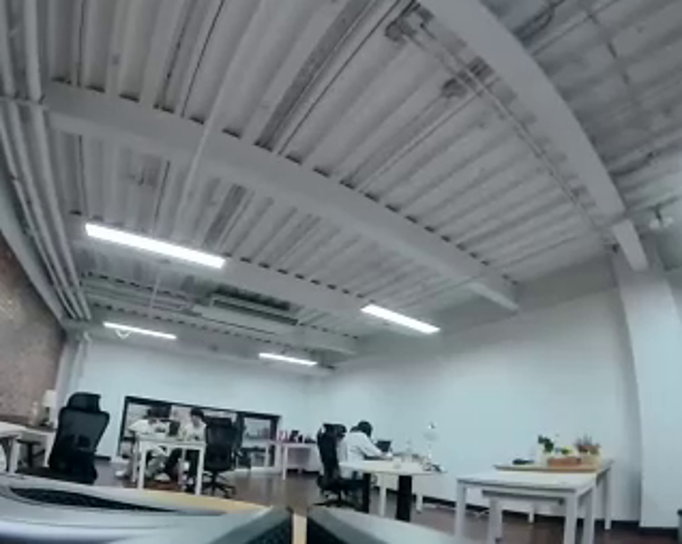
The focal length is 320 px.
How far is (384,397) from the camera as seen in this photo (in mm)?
4963

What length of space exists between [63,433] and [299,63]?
3060mm

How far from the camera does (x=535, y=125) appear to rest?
6.513 ft

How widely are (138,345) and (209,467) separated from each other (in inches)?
86.47

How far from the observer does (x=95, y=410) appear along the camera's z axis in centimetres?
200.3

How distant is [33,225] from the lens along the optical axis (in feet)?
7.120

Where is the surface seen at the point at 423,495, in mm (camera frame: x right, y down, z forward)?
(1233, 3042, 3762)

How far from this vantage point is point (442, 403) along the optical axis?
4.155 m

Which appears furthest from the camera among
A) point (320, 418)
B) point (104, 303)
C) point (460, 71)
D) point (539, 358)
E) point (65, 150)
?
point (320, 418)

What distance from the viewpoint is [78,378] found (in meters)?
3.571

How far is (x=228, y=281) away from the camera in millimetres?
3488

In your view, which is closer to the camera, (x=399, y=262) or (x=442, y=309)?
(x=399, y=262)

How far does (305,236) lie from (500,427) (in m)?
3.167

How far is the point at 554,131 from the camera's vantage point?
164.9 centimetres

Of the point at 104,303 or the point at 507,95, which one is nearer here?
the point at 507,95

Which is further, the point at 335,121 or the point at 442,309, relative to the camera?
the point at 442,309

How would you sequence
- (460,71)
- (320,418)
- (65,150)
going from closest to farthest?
(460,71) → (65,150) → (320,418)

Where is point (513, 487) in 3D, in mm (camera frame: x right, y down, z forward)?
(1048, 1194, 1513)

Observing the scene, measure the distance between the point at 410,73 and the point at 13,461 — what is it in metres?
3.863

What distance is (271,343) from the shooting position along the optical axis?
5.004 m

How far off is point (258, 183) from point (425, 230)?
1.616 metres

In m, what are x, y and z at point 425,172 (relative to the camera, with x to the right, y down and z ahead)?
(0.641, -0.763, 2.462)

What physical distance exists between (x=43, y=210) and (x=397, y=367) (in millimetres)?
4964
